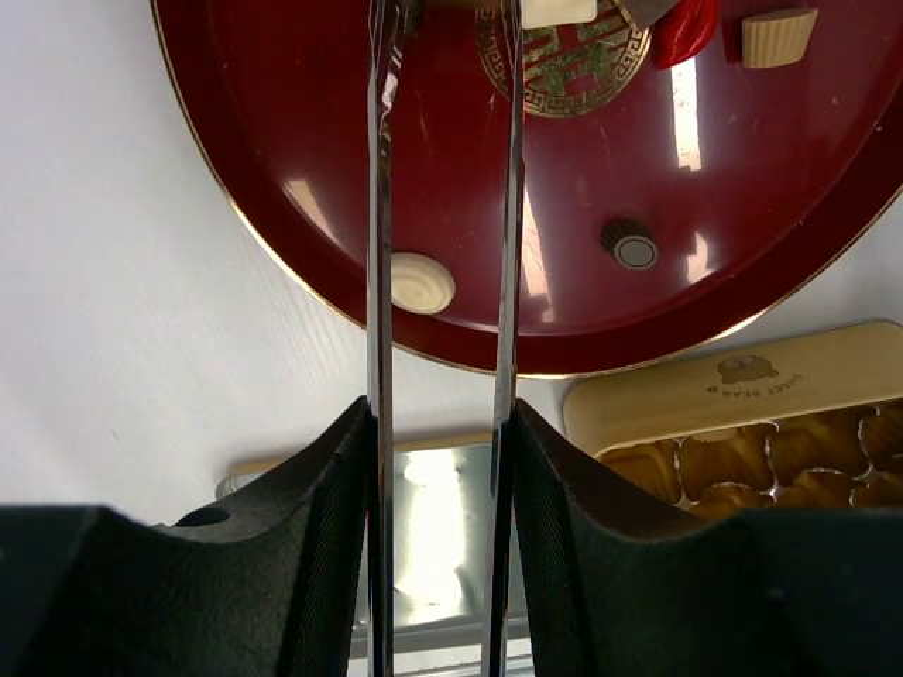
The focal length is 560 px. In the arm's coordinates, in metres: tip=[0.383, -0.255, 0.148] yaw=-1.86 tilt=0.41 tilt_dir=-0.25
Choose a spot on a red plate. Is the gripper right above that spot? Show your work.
Red plate: pixel (751, 172)
Where the gripper would land: (446, 258)
Offset right in the picture ≈ 0.133 m
Offset up in the picture ≈ 0.043 m
Picture right, in the arm's axes = (cos(yaw), sin(yaw)) = (cos(-1.86), sin(-1.86)) = (-0.285, -0.958)
Picture up, in the arm's axes = (-sin(yaw), cos(yaw)) = (0.958, -0.285)
Move = offset right × picture right + offset up × picture up = 0.133 × (-0.285, -0.958) + 0.043 × (0.958, -0.285) = (0.003, -0.140) m
Goal = tip + move = (0.383, -0.255) + (0.003, -0.140) = (0.386, -0.395) m
Length of the move = √(0.003² + (-0.140)²) = 0.140 m
Lined up (within 0.02 m)? 0.140 ≥ 0.02, so no
